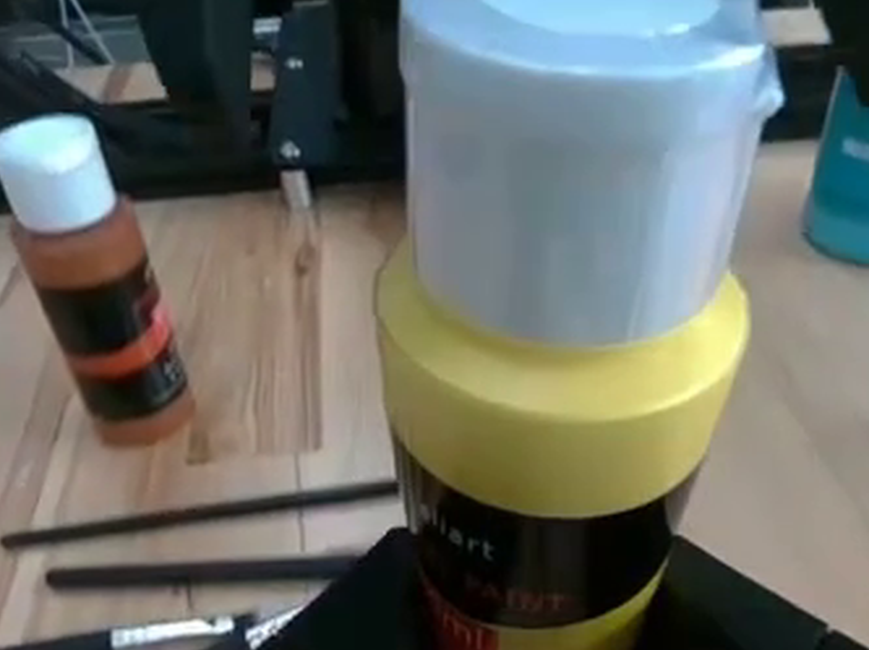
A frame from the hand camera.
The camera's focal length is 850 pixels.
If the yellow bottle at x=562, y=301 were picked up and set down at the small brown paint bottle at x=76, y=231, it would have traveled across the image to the left.
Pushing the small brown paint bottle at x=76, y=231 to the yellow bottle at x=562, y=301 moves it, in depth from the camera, closer
